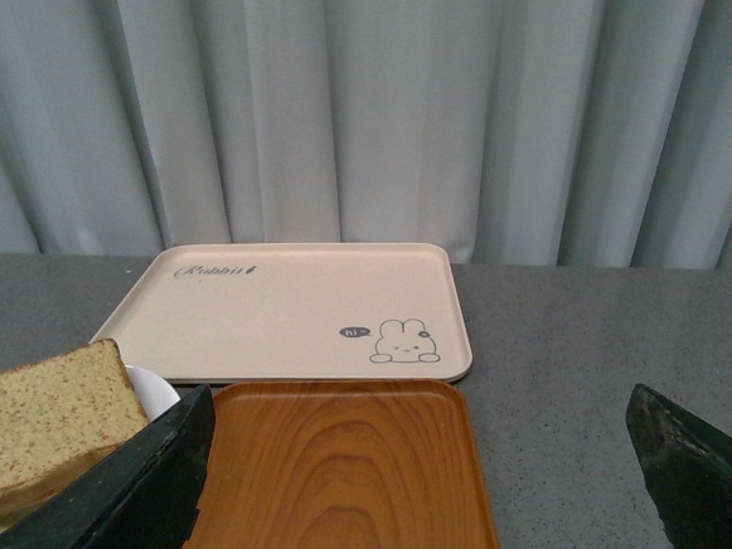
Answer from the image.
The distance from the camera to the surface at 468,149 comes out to 596 mm.
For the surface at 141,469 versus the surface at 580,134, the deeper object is the surface at 580,134.
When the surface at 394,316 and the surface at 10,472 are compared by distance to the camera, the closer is the surface at 10,472.
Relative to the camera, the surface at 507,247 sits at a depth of 671 mm.
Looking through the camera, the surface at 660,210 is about 645 mm away.
